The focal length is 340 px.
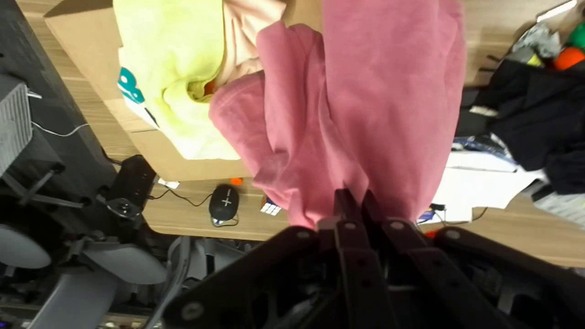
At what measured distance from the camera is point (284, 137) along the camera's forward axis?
0.170 metres

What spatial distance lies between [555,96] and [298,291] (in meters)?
0.745

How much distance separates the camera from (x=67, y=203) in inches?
99.92

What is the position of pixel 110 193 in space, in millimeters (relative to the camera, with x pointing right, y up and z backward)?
(-538, -79, -984)

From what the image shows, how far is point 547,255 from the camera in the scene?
4.220 feet

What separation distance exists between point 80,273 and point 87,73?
1964mm

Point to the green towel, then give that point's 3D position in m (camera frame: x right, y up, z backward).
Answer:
(173, 40), at (-0.142, 0.148, -0.396)

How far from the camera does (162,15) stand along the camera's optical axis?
393mm

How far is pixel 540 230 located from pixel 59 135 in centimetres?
254.0

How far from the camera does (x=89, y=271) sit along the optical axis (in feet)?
6.683

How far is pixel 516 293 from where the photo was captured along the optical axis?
102 mm

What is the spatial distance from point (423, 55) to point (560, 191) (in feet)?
2.727

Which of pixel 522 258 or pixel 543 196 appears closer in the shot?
pixel 522 258

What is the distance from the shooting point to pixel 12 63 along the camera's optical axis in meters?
1.710

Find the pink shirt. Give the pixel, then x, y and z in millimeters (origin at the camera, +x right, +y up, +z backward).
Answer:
(392, 100), at (45, 30, -152)

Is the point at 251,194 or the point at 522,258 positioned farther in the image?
the point at 251,194

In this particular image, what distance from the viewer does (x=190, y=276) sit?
1.851 meters

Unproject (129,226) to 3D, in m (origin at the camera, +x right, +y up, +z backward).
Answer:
(-1.371, -0.499, -2.790)

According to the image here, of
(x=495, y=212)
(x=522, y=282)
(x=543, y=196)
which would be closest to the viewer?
(x=522, y=282)
